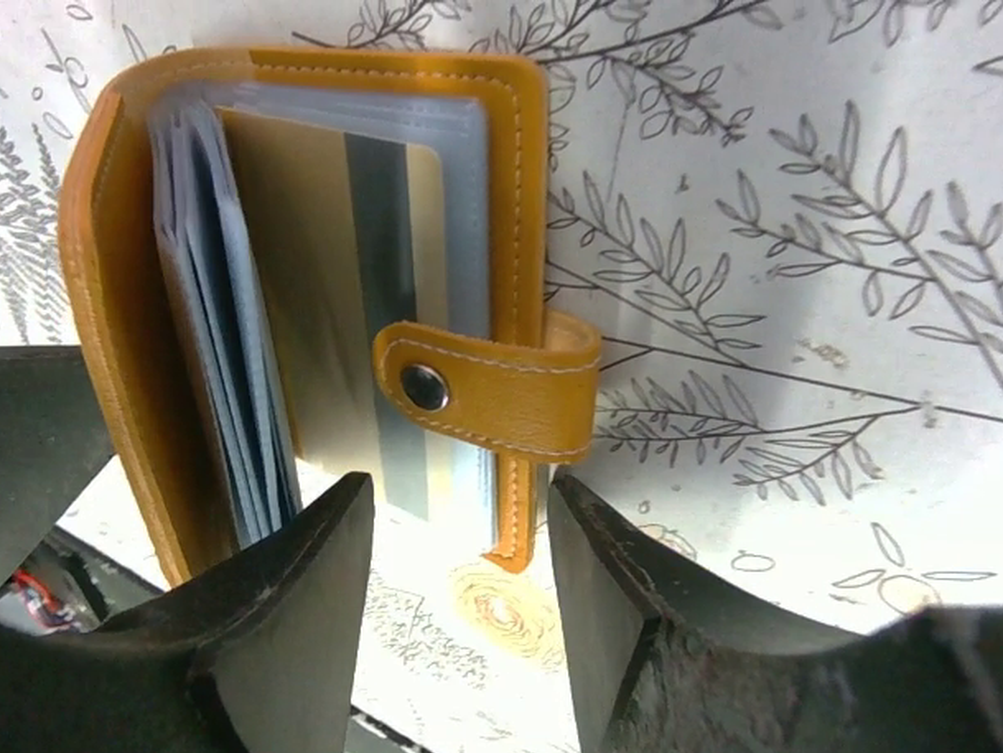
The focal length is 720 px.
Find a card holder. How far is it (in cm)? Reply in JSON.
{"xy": [209, 453], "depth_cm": 13.9}
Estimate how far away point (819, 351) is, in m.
0.10
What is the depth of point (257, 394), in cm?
13.2
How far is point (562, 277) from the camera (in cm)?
12.2
